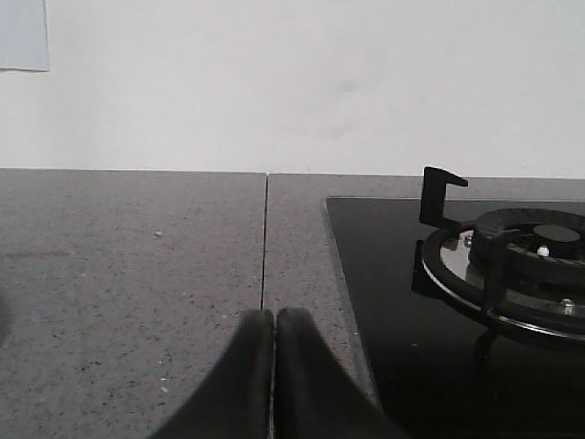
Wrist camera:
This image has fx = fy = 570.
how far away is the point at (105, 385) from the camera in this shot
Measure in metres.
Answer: 0.292 metres
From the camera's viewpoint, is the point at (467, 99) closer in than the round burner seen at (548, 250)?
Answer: no
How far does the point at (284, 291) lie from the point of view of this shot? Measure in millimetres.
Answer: 392 millimetres
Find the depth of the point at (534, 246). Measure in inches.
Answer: 16.0 inches
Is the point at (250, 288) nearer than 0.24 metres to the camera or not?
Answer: no
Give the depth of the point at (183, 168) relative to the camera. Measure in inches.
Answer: 26.0 inches
